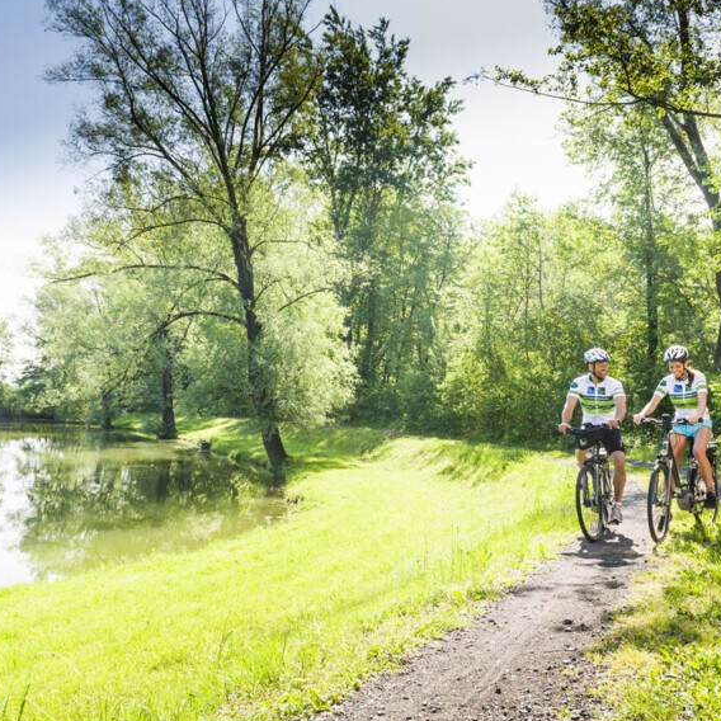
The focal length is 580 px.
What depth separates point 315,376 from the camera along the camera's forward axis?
78.6 ft

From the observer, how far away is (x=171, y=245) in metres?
23.8

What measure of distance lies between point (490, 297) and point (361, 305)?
46.7 feet

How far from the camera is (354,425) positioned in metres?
33.9

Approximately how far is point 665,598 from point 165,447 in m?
34.0

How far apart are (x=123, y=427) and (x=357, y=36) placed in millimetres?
37124

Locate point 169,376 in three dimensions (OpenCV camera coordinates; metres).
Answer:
(-11.78, 0.96, 35.78)

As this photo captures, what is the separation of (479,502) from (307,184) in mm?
18571

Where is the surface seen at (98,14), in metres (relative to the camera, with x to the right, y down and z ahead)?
(-9.30, -12.28, 20.33)

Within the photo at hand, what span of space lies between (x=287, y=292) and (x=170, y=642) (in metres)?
17.6

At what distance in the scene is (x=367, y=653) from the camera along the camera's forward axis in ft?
16.5

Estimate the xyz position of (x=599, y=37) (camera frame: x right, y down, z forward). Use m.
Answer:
(4.33, -5.85, 10.23)

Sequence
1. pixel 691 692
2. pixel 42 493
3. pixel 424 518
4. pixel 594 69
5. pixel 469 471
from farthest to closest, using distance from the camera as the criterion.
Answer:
pixel 42 493
pixel 469 471
pixel 424 518
pixel 594 69
pixel 691 692

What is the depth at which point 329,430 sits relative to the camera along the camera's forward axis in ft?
105

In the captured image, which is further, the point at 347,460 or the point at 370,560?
the point at 347,460

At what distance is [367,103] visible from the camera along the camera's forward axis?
3199 cm

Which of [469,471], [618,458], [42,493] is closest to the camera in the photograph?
[618,458]

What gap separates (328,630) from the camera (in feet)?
20.4

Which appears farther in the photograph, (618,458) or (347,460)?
(347,460)

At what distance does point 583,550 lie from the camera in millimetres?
7771

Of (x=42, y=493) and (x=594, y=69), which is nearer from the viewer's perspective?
(x=594, y=69)

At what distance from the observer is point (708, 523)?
8329 millimetres

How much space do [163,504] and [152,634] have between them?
12228 millimetres
